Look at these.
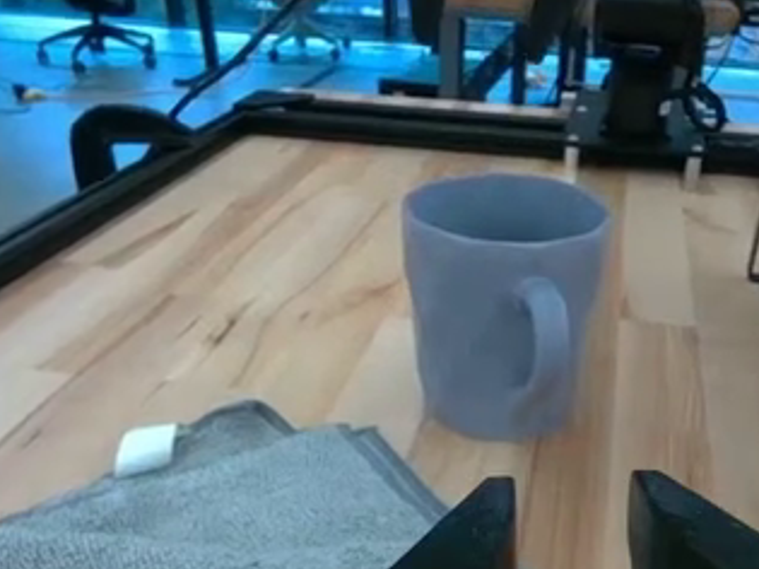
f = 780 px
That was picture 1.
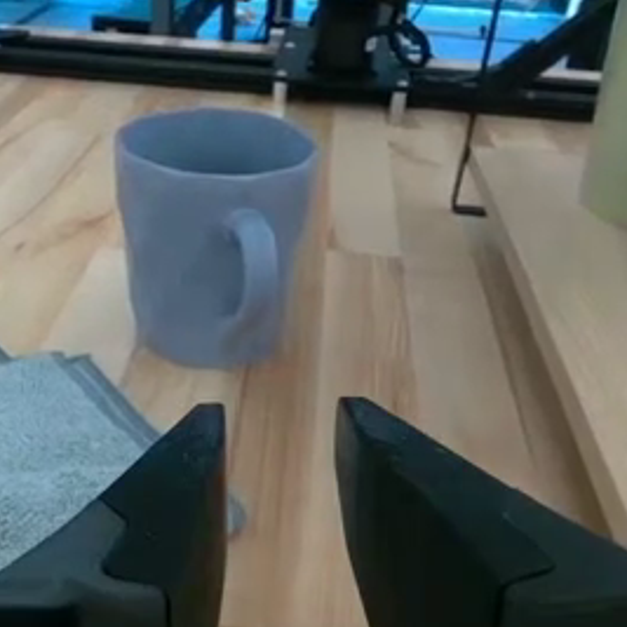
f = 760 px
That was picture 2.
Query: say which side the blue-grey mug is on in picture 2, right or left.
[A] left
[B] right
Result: A
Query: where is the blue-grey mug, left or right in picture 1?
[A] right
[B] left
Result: A
